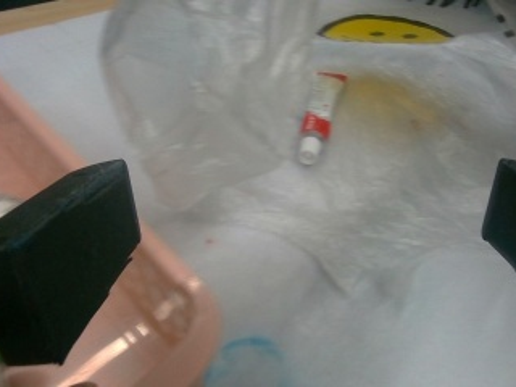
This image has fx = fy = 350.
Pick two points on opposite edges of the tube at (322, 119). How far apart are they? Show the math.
True size ~ 2.1 cm
Edge pixels: (307, 114), (332, 122)
Apparent size = sqrt((332 - 307)**2 + (122 - 114)**2) = 26 px
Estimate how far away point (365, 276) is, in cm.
20.5
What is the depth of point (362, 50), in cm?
38.4
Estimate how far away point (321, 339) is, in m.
0.18
